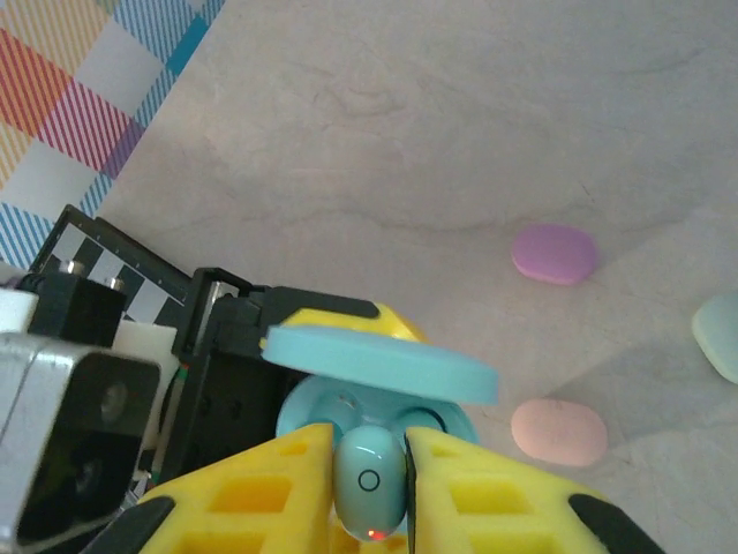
Need to know the nearer one: the spot at x=120, y=361 or the spot at x=520, y=420. -> the spot at x=120, y=361
Of the spot at x=201, y=357 and the spot at x=424, y=185, is the latter farther from the camera? Return a boolean. -> true
Give me the depth of the spot at x=345, y=342. Answer in inches. -> 3.9 inches
